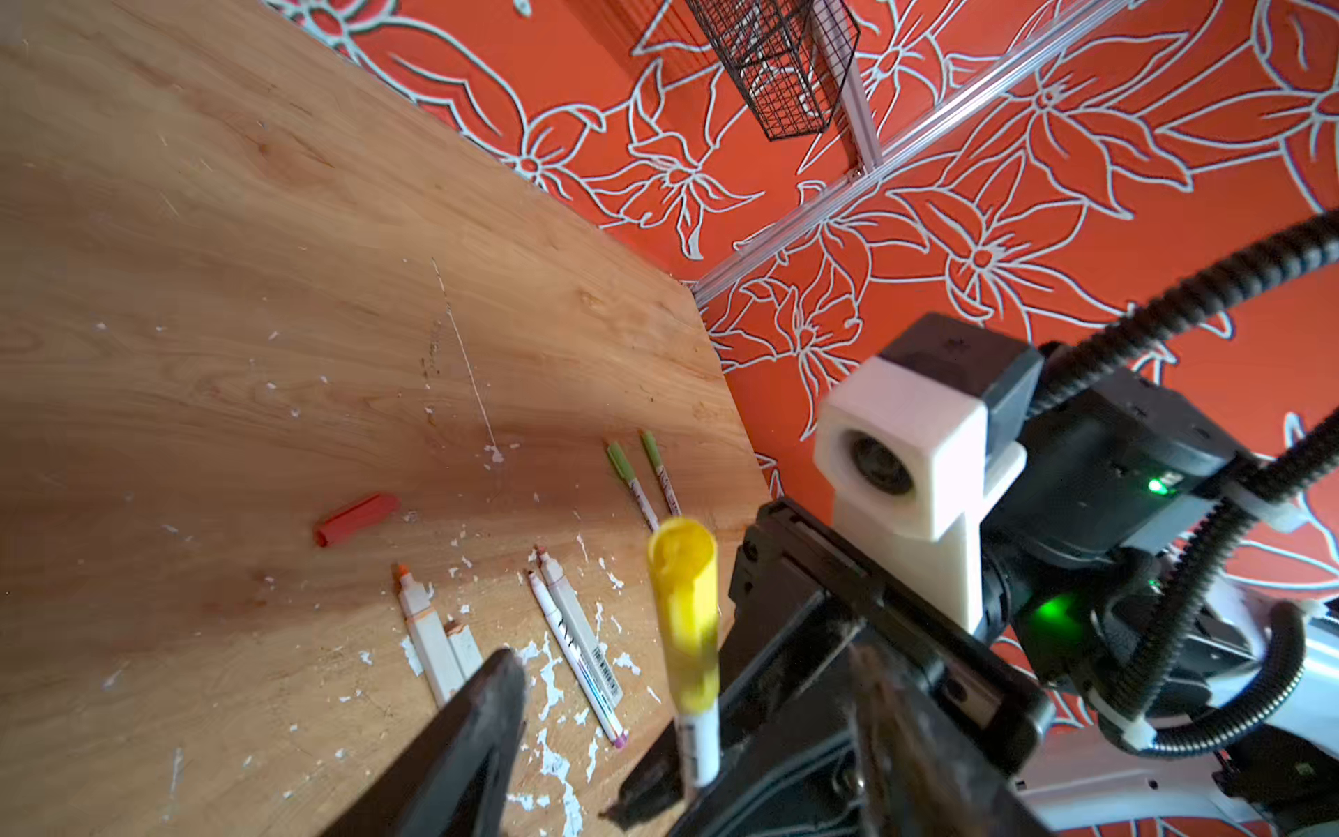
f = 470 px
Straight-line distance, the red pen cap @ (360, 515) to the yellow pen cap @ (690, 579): 0.253 meters.
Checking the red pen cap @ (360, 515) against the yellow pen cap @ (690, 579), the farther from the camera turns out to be the red pen cap.
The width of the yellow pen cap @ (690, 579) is 0.011 meters.
